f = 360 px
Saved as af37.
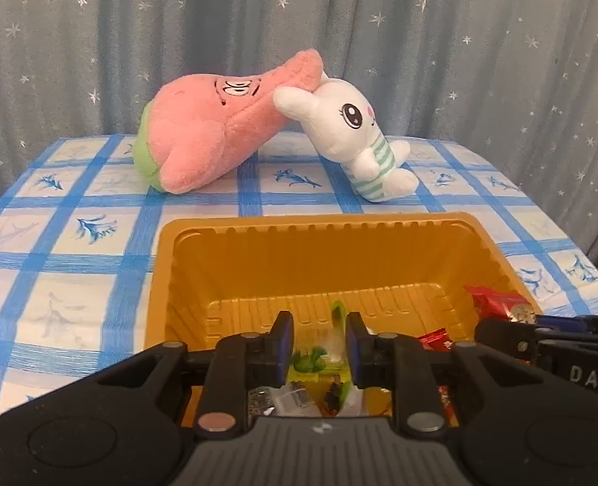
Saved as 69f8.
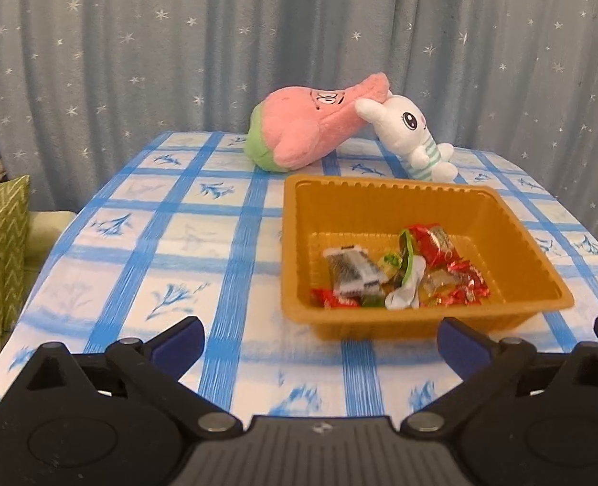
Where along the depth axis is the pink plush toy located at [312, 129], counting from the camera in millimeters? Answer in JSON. {"result_mm": 494}
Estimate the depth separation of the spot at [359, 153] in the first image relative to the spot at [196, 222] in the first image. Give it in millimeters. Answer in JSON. {"result_mm": 118}
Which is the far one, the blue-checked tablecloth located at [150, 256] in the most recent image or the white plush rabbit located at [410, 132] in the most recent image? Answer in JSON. {"result": "white plush rabbit"}
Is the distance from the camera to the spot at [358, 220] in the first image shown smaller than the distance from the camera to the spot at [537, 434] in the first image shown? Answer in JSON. {"result": false}
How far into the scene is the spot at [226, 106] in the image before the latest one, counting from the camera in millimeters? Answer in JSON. {"result_mm": 362}
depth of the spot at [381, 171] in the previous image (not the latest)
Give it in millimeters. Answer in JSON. {"result_mm": 389}
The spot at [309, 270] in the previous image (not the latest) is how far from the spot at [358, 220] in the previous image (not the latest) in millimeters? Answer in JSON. {"result_mm": 56}
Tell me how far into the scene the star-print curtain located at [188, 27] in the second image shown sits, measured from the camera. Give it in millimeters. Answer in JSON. {"result_mm": 615}
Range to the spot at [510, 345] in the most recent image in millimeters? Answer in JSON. {"result_mm": 86}
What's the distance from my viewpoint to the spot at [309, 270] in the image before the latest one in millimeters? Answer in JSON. {"result_mm": 286}
